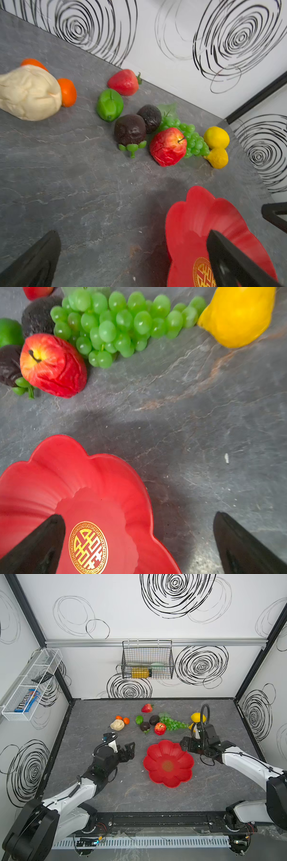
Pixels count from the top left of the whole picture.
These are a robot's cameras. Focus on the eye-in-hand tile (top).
how far left-right is the red flower-shaped fruit bowl at x=192, y=224 relative to the hand
[metres] Format: JSON Positive means right. Answer: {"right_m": 0.104}
need to line the fingers up with the pear at x=217, y=158, which way, left or right? Format: JSON Answer: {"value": "right"}
How far does the camera sit from the pear at x=217, y=158 (metres)? Format: JSON Answer: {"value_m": 0.438}
Along the approach axis, how far is the red flower-shaped fruit bowl at x=192, y=224 ahead of the jaws (metres)? Format: JSON Answer: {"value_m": 0.131}
